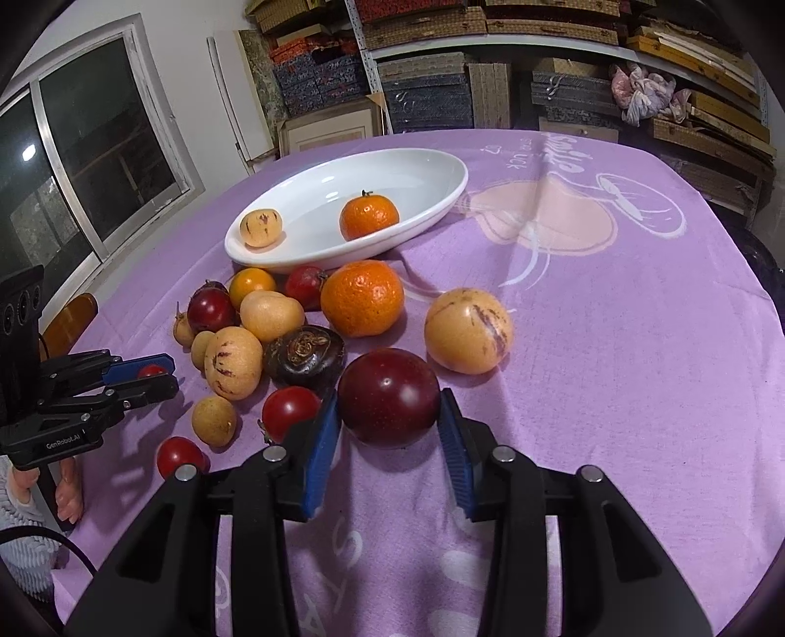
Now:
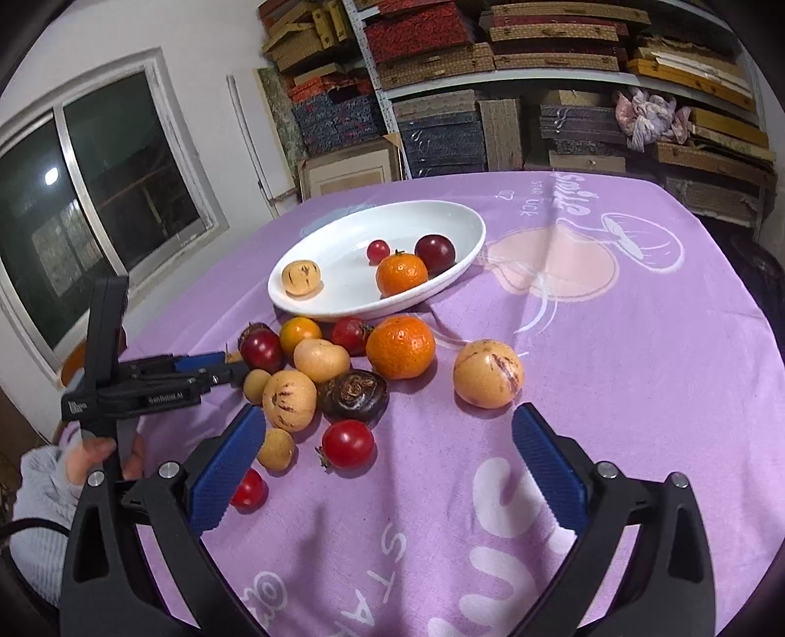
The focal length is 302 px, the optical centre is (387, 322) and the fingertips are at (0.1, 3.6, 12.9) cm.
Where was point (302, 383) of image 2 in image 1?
[244, 341]
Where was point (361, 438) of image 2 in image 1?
[306, 409]
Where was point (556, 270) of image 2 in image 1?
[547, 220]
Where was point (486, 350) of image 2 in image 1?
[466, 299]
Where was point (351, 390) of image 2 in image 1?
[299, 349]
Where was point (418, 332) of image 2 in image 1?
[381, 278]
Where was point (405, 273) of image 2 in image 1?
[372, 215]
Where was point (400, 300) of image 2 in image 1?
[364, 244]
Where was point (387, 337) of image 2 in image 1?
[344, 283]
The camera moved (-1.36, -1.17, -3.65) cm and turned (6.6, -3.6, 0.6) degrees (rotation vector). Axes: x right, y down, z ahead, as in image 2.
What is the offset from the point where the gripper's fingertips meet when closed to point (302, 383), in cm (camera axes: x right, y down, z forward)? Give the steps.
Match in image 1: (244, 341)
Lens distortion: too large to triangulate
Depth by eye ≈ 20.0 cm
Right of the camera ≈ -5.9 cm
Down from the camera ≈ 4.2 cm
Offset = (right, down, depth) - fingertips = (-5.9, 4.2, 20.0) - (0.1, 3.6, 12.9) = (-6.0, 0.6, 7.1) cm
Between the fingers? no
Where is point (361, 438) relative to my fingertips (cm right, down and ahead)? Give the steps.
Match in image 1: (306, 409)
Lens distortion: small
Without the rotation = (306, 409) rotated by (-6.6, 3.6, -0.6) degrees = (324, 447)
Parallax in x = 324 - 361 = -37 px
Pixels from centre = 324 - 387 = -63 px
Depth = (focal length * move right - pixels from centre * move ahead) / parallax = (302 * (-1.36) - (-63) * (-3.65)) / (-37) = (-410.72 - 229.95) / (-37) = -640.67 / (-37) = 17.3 cm
Right of the camera ≈ -1.6 cm
Down from the camera ≈ 7.1 cm
Offset = (right, down, depth) - fingertips = (-1.6, 7.1, 17.3) - (0.1, 3.6, 12.9) = (-1.7, 3.5, 4.4) cm
Between the fingers? no
